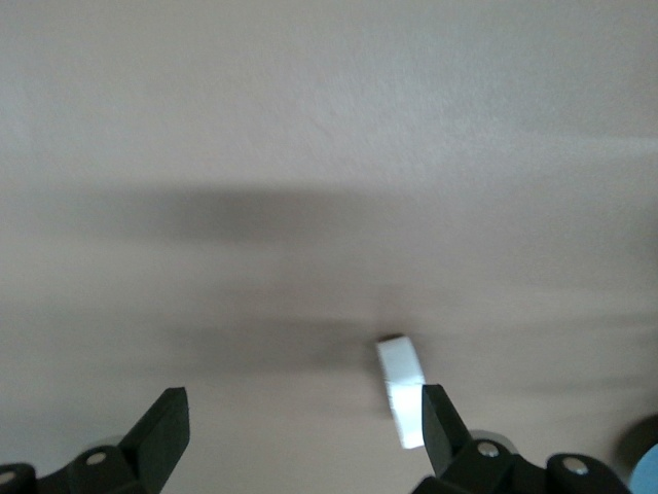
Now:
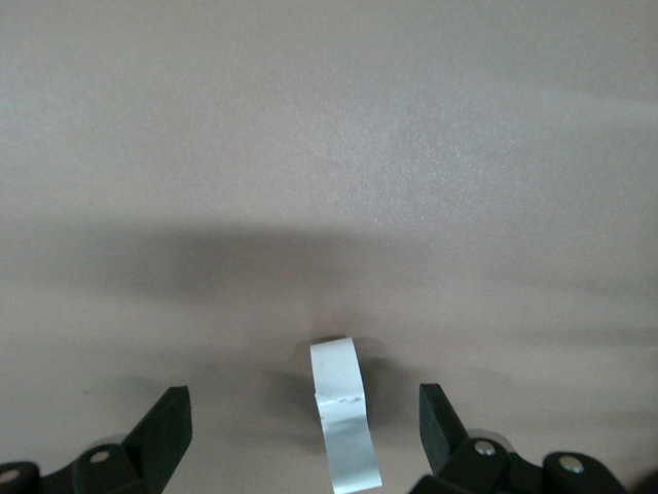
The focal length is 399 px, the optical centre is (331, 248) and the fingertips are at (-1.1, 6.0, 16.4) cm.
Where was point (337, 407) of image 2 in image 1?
[402, 389]
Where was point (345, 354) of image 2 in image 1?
[406, 349]
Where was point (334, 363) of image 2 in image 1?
[398, 359]
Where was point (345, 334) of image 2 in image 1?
[403, 333]
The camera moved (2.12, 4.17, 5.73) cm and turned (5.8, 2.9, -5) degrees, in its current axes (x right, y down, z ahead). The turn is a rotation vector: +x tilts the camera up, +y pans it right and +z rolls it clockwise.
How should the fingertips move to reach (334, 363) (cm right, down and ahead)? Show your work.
Same point in image 1: (398, 359)
Lens distortion: small
Without the rotation = (398, 359) rotated by (-5.8, -2.9, 5) degrees = (367, 408)
Parallax in y = 408 - 363 = 45 px
Pixels from centre = 408 - 248 = 160 px
Depth = (focal length * move down - pixels from centre * move ahead) / parallax = (399 * 4.17 - 160 * 5.73) / 45 = (1663.83 - 916.8) / 45 = 747.03 / 45 = 16.6 cm
Right of the camera = (x - centre x) * depth / focal length = (334 - 331) * 16.6 / 399 = 0.1 cm
Down from the camera = (y - centre y) * depth / focal length = (363 - 248) * 16.6 / 399 = 4.8 cm
Offset = (right, down, depth) - fingertips = (0.1, 4.8, 16.6) - (-1.1, 6.0, 16.4) = (1.2, -1.2, 0.2) cm
Between the fingers? maybe
